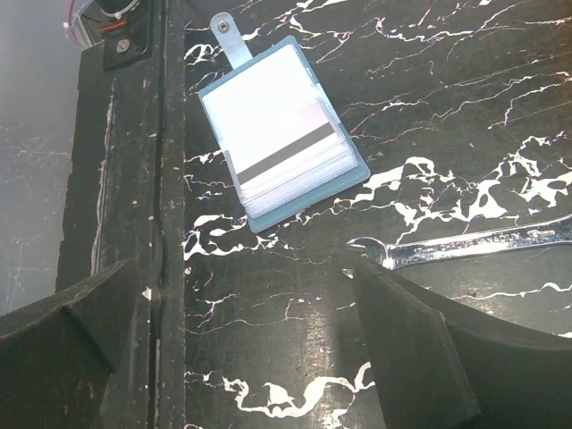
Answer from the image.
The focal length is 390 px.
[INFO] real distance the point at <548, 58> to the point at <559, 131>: 6 cm.
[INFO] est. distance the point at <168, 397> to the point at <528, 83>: 36 cm.
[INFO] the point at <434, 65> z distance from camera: 32 cm.
